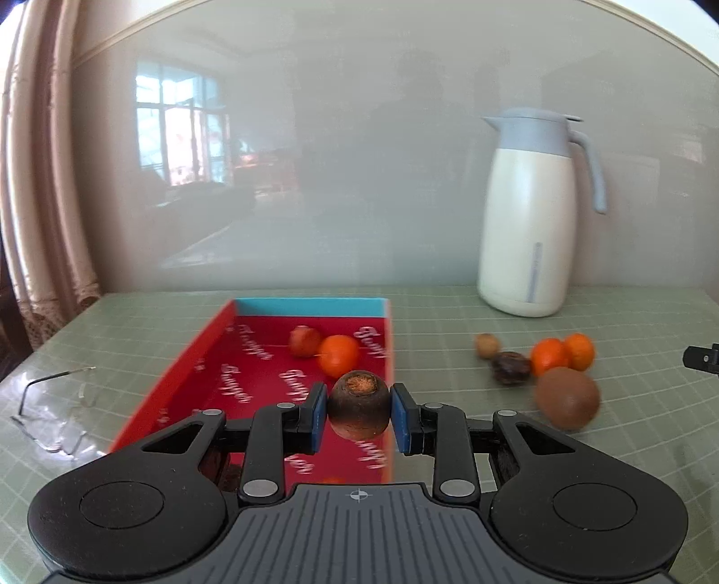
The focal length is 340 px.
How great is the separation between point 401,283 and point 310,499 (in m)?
0.486

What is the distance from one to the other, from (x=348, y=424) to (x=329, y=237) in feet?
1.370

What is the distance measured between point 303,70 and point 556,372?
1.638ft

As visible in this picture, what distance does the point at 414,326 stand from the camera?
1.283 feet

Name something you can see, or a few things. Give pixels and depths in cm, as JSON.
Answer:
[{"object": "small tan nut-like fruit", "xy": [487, 346], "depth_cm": 31.6}, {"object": "red box", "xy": [193, 359], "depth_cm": 26.0}, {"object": "table", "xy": [629, 324], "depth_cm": 35.6}, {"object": "kiwi", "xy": [567, 402], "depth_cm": 21.7}, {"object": "dark round fruit", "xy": [358, 409], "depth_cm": 12.3}, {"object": "smaller reddish fruit", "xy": [303, 341], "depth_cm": 32.6}]

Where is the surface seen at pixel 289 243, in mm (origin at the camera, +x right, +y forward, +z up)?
(-111, 518, 107)

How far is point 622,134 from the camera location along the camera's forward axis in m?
0.373

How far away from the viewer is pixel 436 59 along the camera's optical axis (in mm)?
375

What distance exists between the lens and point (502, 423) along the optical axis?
0.087m

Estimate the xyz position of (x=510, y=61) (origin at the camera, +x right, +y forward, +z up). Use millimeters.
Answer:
(224, 358, 371)

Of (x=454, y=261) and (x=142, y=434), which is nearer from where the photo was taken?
(x=142, y=434)

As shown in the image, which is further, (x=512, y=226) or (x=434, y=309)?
(x=434, y=309)

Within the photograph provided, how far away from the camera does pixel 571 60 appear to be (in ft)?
1.101

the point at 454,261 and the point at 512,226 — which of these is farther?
the point at 454,261

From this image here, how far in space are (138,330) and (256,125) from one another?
1.143ft

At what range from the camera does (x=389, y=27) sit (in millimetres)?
357

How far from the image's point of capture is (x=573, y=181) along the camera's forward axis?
33.4 centimetres

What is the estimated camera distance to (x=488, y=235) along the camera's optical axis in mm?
399
